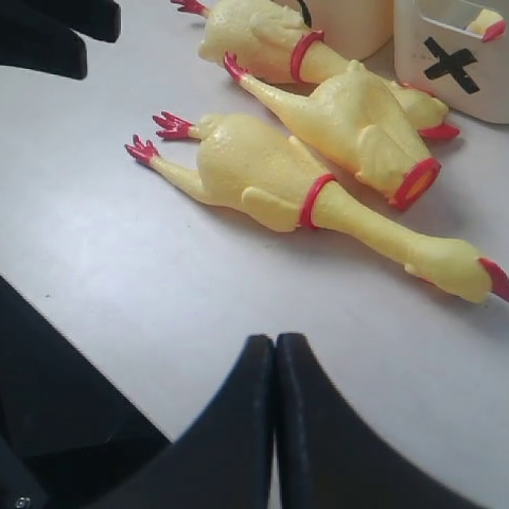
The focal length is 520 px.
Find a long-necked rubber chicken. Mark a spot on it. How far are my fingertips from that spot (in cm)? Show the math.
Where the fingertips would meet: at (272, 371), depth ≈ 12.0 cm
Long-necked rubber chicken: at (355, 122), depth ≈ 41.0 cm
Ahead = object depth - fingertip depth = 41.0 - 12.0 = 29.0 cm
Right of the fingertips ≈ 6.4 cm
Down from the fingertips ≈ -11.9 cm
Straight-line distance = sqrt(ahead^2 + right^2 + down^2) = sqrt(29.0^2 + 6.4^2 + (-11.9)^2) = 32.0 cm
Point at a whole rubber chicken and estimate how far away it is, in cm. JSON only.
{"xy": [257, 172], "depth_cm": 41.1}
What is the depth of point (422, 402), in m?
0.356
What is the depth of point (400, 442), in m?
0.344
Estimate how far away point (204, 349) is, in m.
0.400
